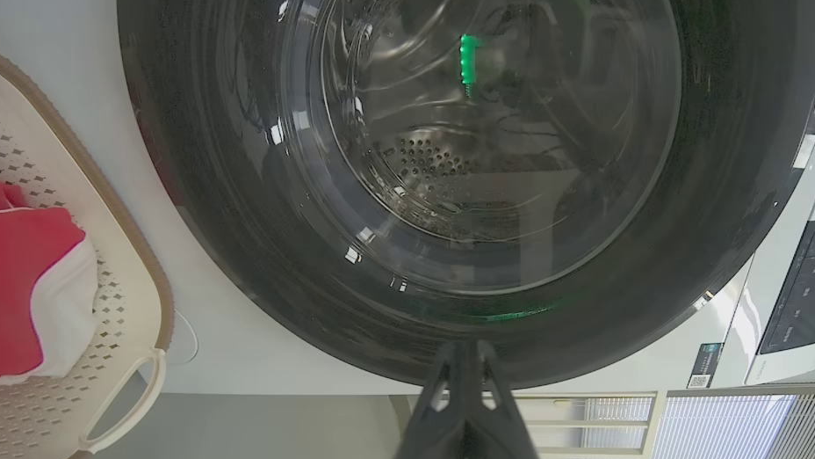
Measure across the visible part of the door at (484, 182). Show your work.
Real size ≈ 47.5 cm
Opposite edges: (162, 182), (796, 182)
Size in the image = 796 - 162 = 634 px
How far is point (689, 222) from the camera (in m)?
0.338
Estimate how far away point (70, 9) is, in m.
0.306
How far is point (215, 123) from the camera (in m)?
0.315
